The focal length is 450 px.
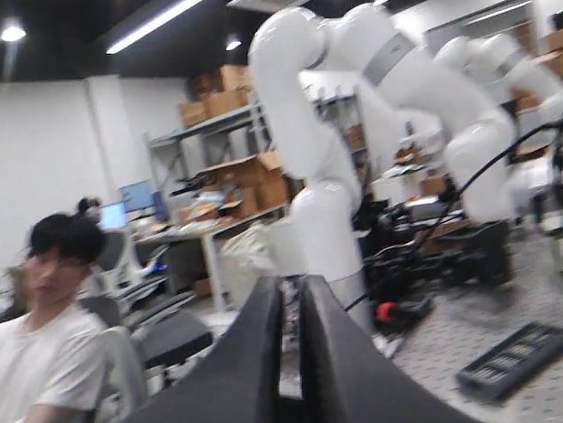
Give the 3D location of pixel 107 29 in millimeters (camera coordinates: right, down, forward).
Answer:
(-1683, -1754, 4257)

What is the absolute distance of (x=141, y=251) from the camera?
147.09 inches

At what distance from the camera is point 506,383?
61.3 centimetres

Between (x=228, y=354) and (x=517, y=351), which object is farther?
(x=517, y=351)

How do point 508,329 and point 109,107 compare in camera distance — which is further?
point 109,107

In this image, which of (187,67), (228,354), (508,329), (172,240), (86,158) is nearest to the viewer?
(228,354)

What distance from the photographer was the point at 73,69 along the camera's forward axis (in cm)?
413.6

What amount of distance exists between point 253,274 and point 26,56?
2684 millimetres

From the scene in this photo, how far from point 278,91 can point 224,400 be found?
70.5 centimetres

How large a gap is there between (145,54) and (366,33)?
4.570 meters

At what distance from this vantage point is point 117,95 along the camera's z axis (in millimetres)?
4467

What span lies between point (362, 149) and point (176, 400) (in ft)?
19.867

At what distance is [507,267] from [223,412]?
1.015 m

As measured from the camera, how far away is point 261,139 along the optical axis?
4.550 metres

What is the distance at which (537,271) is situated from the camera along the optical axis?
0.993 metres

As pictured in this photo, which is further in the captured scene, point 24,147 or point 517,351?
point 24,147

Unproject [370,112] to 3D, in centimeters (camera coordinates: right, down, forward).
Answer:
(118.7, -132.1, 589.8)

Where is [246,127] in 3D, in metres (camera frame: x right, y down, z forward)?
(-0.387, -0.937, 4.919)

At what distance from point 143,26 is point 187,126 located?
43.07 inches

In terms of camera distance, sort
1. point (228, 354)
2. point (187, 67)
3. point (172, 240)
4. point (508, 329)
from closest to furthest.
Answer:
point (228, 354)
point (508, 329)
point (172, 240)
point (187, 67)

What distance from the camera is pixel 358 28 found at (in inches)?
28.42

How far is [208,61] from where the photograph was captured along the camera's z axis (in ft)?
17.059

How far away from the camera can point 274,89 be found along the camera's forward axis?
28.94 inches
